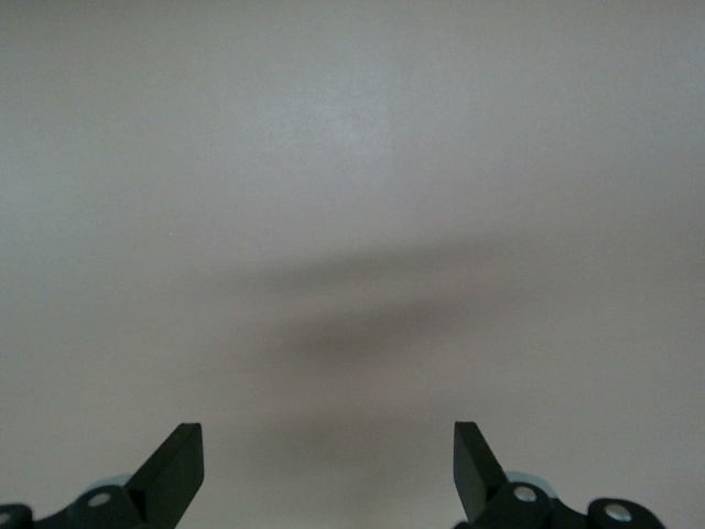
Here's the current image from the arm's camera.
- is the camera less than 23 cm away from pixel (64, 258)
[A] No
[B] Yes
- A
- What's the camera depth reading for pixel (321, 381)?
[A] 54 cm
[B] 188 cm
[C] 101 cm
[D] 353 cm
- A
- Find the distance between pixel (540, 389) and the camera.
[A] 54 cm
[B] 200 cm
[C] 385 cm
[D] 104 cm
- A
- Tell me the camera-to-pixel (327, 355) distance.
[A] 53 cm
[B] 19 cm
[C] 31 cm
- A
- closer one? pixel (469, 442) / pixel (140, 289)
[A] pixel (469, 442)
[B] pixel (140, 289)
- A
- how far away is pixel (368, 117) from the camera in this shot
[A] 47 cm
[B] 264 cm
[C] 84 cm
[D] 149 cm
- A
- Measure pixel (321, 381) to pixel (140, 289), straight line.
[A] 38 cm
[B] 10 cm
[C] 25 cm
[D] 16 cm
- C
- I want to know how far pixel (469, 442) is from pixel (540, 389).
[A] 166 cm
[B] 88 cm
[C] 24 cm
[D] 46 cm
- D
